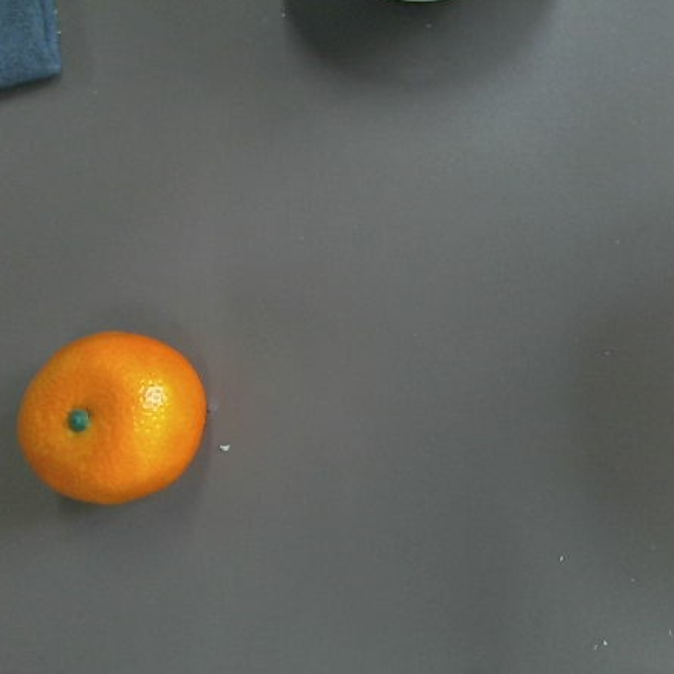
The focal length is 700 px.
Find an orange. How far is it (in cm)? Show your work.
Location: (113, 412)
Endpoints: (112, 331), (112, 503)
Size in the image = 503 - 331 = 172 px
Physical size ≈ 7.1 cm
Depth = focal length * physical size / size in the image = 700 * 7.1 / 172 = 28.9 cm
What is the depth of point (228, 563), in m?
0.320
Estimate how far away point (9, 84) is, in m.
0.354
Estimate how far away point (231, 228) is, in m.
0.342
